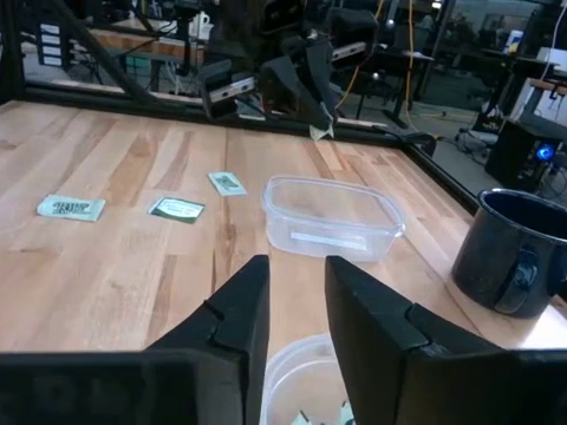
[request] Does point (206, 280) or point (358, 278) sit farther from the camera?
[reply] point (206, 280)
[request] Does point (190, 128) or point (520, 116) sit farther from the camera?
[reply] point (520, 116)
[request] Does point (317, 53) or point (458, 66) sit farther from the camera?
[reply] point (458, 66)
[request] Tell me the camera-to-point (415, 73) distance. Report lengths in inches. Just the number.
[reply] 166.2
